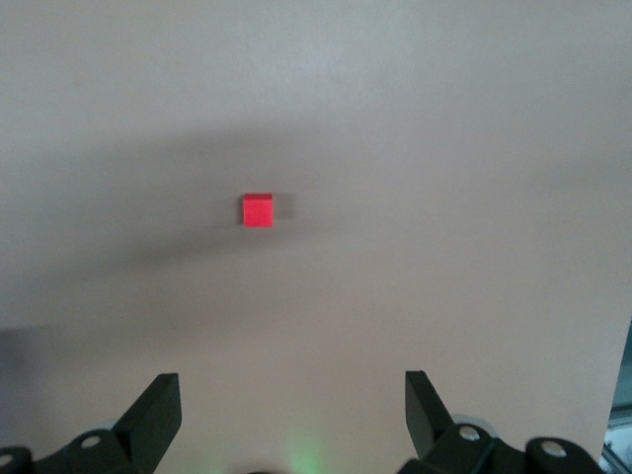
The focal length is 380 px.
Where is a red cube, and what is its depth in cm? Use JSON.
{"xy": [258, 204], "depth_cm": 47.3}
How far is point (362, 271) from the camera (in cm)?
55.4
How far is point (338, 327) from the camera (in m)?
0.583
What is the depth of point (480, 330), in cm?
61.5
